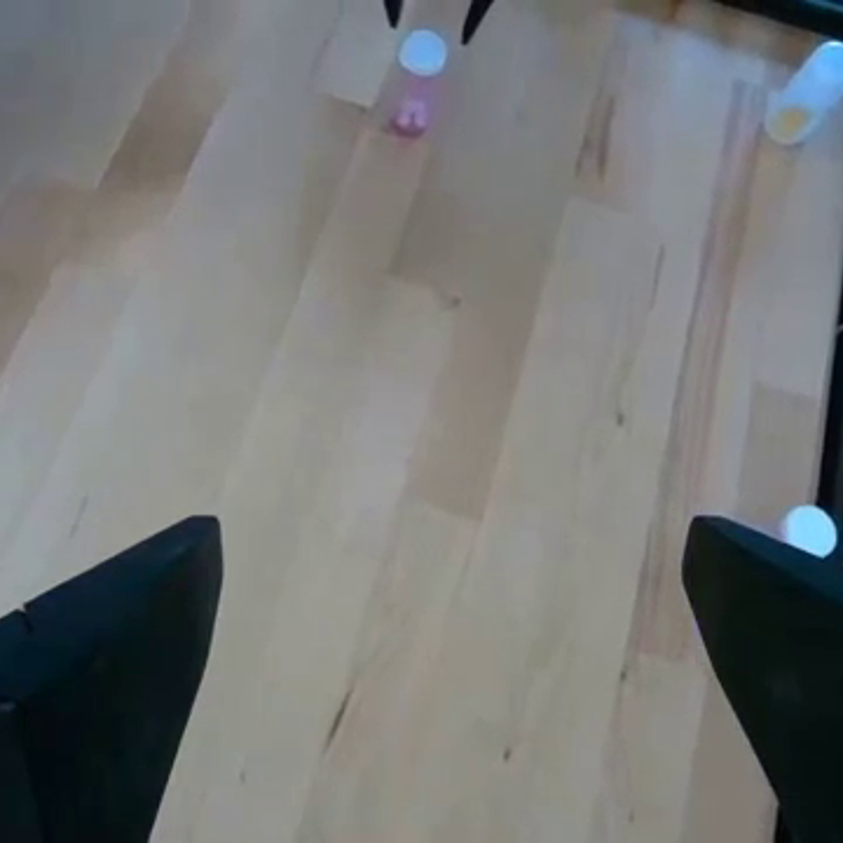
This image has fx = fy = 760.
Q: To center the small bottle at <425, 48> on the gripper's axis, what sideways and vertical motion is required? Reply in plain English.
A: The in-plane displacement from the gripper axis to the small bottle at <425, 48> amounts to 1.4 centimetres to the right and 11.4 centimetres up.
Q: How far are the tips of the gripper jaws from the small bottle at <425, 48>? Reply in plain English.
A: Right now, the small bottle at <425, 48> is 41.4 centimetres from the gripper tips.
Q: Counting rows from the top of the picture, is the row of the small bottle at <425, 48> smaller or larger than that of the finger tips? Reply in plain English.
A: The row number is smaller for the small bottle at <425, 48>.
